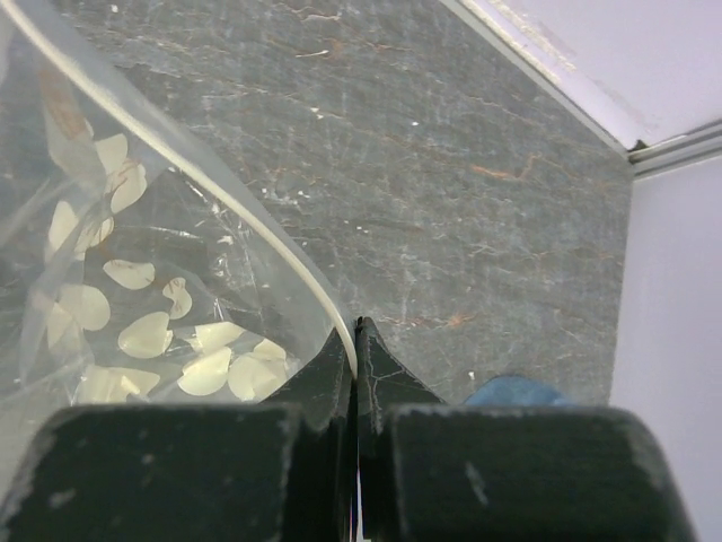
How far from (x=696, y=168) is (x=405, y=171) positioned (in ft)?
1.511

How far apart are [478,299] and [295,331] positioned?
8.07 inches

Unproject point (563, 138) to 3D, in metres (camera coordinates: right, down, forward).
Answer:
(0.262, -0.173, 0.564)

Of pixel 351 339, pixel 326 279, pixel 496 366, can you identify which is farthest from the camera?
pixel 496 366

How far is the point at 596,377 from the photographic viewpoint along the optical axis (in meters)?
0.536

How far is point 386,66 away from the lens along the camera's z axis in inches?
17.07

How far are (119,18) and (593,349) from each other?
0.586 m

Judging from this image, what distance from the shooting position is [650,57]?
53.0cm

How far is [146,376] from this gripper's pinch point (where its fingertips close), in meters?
0.205

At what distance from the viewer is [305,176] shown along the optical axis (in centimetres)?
37.4

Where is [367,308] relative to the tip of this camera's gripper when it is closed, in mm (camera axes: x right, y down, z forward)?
(7, 15, 238)

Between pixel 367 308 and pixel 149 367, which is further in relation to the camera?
pixel 367 308

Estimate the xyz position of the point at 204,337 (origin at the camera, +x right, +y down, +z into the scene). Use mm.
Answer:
(-109, 45, 307)

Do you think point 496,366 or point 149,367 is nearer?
point 149,367

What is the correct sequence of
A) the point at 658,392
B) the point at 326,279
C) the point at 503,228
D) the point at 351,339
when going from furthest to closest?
1. the point at 658,392
2. the point at 503,228
3. the point at 326,279
4. the point at 351,339

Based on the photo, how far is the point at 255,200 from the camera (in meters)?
0.349

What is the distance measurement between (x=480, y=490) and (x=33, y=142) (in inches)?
14.04

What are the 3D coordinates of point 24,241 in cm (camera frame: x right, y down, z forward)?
(-21.4, -2.0, 27.7)

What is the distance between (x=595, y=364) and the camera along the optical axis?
53.9cm

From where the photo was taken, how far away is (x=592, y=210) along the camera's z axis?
0.577m

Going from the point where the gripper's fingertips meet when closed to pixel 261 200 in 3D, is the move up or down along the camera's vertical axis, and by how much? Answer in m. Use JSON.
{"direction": "up", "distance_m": 0.074}

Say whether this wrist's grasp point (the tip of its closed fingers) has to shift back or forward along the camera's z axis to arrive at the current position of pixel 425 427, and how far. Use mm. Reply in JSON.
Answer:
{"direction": "back", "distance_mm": 116}

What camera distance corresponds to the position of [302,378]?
9.3cm

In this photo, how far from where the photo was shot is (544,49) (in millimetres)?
552

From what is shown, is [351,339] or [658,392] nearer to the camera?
[351,339]

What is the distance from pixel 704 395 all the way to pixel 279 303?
0.491 meters

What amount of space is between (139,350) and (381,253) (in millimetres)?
212
